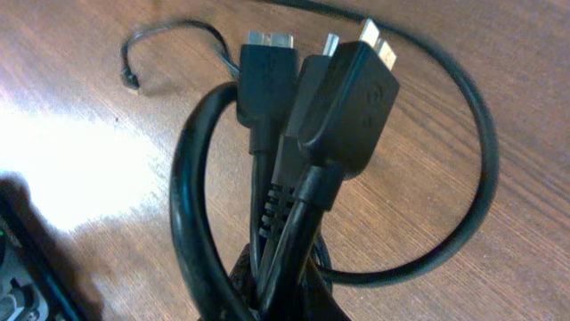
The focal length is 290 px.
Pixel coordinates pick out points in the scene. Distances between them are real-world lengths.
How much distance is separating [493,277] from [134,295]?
0.981 ft

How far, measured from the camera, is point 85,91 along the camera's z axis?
33.4cm

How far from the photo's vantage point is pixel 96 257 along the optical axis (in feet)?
0.914

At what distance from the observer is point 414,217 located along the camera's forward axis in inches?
9.18

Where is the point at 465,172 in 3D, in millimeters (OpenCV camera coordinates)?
(149, 11, 234)

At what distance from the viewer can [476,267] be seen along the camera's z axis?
21.6cm

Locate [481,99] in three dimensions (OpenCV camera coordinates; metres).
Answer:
(0.171, -0.051, 0.246)

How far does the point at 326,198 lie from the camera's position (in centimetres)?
7.4

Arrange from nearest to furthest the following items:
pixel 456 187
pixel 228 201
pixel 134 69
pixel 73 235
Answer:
1. pixel 456 187
2. pixel 228 201
3. pixel 73 235
4. pixel 134 69

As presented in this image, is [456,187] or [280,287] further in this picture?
[456,187]

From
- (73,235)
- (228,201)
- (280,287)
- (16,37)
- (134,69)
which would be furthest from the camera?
(16,37)

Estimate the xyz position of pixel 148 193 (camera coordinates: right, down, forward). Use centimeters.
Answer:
(-13.3, 3.3, 28.5)

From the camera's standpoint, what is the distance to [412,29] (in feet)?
0.900

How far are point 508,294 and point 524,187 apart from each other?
3.20 inches

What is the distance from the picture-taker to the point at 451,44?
26.4 cm

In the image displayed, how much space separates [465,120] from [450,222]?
87 millimetres

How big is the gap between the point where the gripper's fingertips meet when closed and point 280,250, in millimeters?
24

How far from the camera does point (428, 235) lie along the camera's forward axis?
0.747ft

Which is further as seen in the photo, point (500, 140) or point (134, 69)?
point (134, 69)

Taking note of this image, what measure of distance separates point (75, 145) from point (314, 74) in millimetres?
333

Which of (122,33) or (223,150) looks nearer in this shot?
(223,150)

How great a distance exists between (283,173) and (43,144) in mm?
364

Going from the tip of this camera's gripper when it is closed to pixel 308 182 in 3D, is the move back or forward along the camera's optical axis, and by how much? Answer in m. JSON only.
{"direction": "back", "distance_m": 0.020}

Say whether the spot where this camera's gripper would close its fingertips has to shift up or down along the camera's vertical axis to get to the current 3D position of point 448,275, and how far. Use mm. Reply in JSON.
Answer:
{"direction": "down", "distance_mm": 53}

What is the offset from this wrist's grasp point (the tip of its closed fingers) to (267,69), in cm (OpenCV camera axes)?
(-0.5, -6.7, 1.1)

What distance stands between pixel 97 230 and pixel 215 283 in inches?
11.26

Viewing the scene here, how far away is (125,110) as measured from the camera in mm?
316
